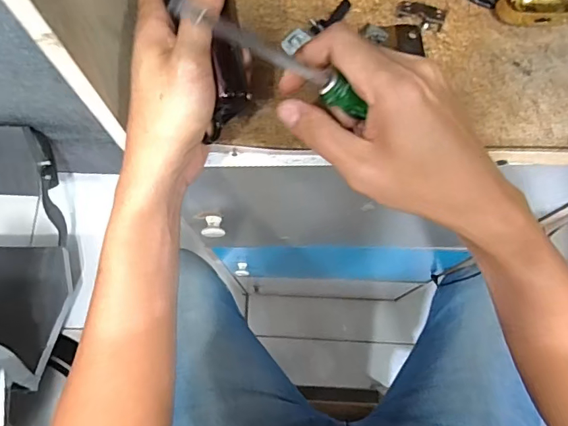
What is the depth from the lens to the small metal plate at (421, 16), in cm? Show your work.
Opposite edges: (396, 7), (444, 23)
True size parallel to the image plane ≈ 4.0 cm
Size in the image = √((444 − 396)² + (23 − 7)²) = 51 px
Focal length ≈ 460 px
Depth = focal length × true size / size in the image = 460 × 4.0 / 51 = 36.1 cm
